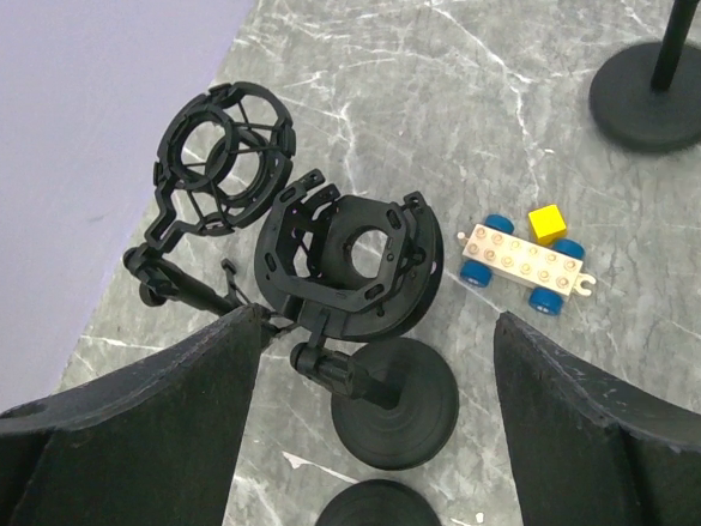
Is the separation between the counter at pixel (490,89) and the camera under 70 centimeters?
1) No 2) Yes
-> 2) Yes
Is the separation between the toy car at pixel (524,260) and the camera under 100 centimeters?
1) No 2) Yes
-> 2) Yes
Is the separation between the yellow block at pixel (547,222) and the camera under 30 centimeters?
1) Yes 2) No
-> 2) No
